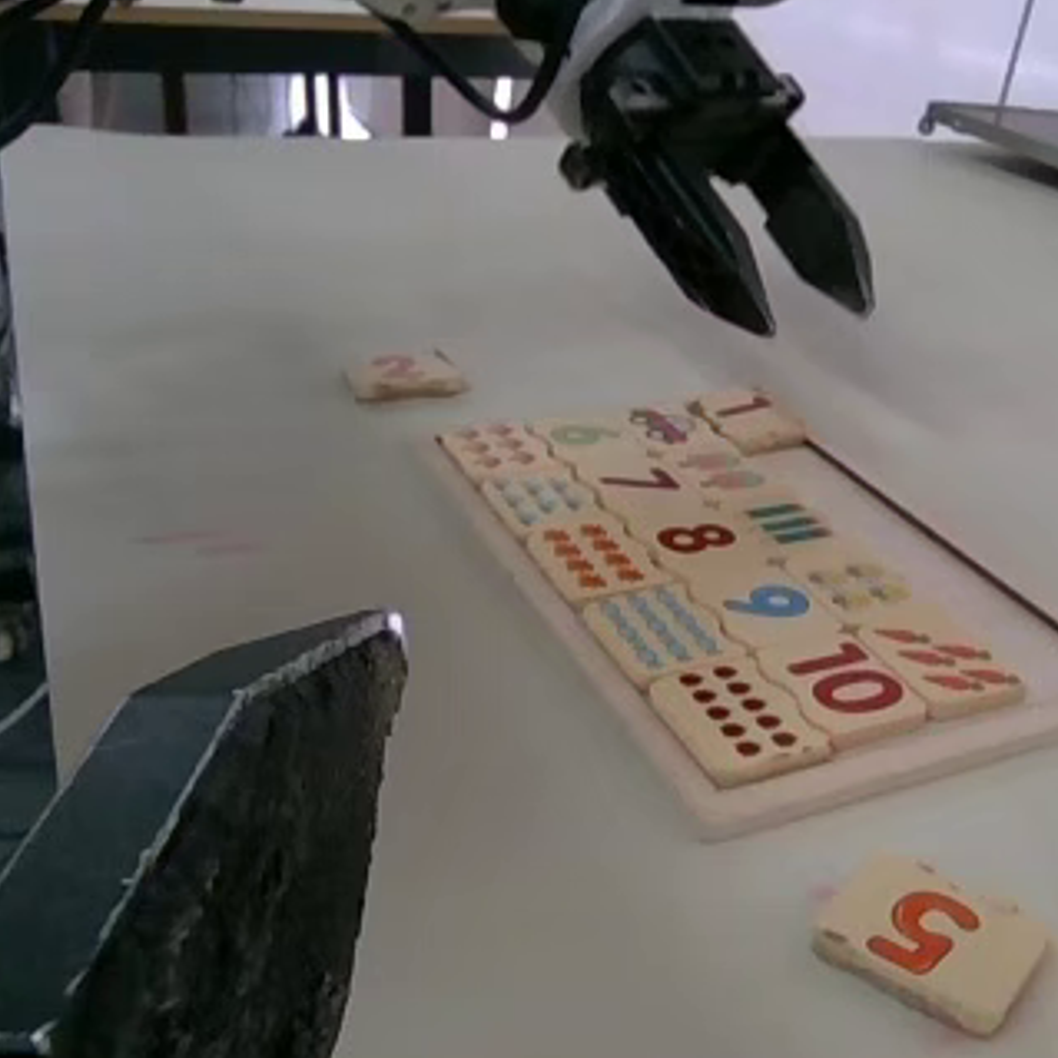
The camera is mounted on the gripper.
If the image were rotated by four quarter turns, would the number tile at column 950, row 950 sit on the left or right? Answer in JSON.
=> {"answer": "right"}
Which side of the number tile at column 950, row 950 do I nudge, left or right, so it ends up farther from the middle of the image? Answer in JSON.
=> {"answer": "left"}
